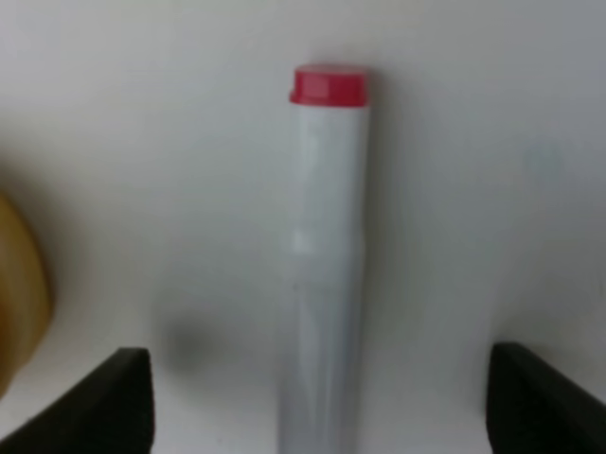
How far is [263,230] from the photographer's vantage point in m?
0.118

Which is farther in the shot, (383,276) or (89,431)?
(383,276)

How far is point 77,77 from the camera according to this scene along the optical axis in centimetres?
11.1

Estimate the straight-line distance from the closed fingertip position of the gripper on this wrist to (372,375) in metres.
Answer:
0.014

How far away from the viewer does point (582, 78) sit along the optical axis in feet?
0.330

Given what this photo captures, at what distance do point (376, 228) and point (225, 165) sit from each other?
0.033 metres

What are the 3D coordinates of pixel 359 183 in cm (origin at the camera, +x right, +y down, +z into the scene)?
(1.1, -0.9, 10.8)

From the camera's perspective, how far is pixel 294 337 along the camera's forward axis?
11.8 centimetres

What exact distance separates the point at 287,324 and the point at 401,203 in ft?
0.113

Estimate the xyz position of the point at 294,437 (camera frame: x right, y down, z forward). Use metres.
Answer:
(-0.001, 0.045, 0.126)

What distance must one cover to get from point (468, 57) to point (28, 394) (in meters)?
0.125

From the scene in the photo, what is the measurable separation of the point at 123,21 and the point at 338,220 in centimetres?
5.4

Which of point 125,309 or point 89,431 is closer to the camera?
point 89,431

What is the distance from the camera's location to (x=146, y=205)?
0.119 m

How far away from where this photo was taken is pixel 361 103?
0.101 m

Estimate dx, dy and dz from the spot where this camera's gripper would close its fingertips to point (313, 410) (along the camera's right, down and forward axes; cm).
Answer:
(-0.2, 0.8, 0.2)

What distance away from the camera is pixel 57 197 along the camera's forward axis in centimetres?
12.0

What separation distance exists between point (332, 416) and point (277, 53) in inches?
2.96

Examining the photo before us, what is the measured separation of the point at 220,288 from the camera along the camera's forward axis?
12.4 cm

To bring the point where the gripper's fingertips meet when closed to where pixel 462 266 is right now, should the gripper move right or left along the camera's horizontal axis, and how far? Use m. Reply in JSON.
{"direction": "right", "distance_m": 0.028}

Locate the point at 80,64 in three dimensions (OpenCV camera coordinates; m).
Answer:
(-0.042, -0.032, 0.110)

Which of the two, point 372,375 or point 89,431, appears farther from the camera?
point 372,375

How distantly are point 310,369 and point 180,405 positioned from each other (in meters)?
0.038

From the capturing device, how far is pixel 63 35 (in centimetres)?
10.8
